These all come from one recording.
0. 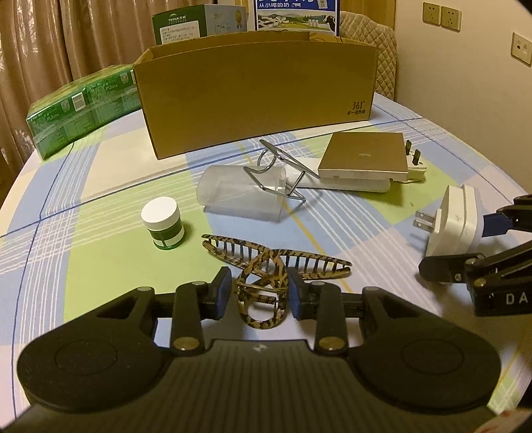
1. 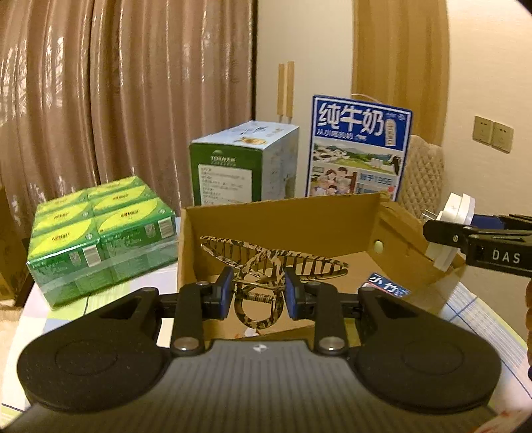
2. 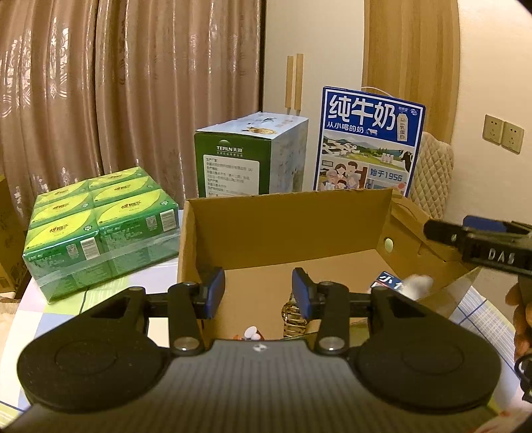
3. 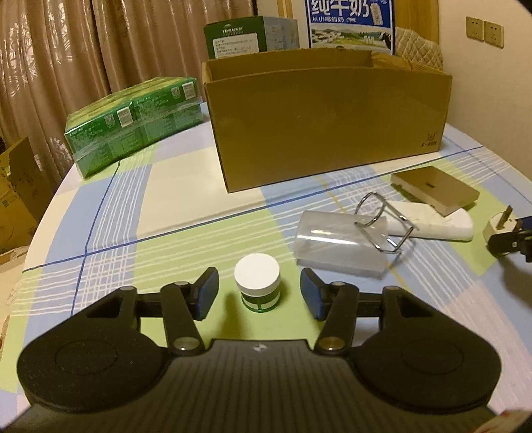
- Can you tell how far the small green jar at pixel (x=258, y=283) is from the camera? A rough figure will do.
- 15 centimeters
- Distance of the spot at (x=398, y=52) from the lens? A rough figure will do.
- 56 centimeters
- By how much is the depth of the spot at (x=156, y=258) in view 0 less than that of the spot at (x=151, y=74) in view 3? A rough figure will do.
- 94 centimeters
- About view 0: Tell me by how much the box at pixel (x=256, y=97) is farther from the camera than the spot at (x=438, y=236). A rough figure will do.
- 14 centimeters
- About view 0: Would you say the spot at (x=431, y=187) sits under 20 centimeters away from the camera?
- No
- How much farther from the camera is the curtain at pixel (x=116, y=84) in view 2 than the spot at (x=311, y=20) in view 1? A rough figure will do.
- 33 centimeters
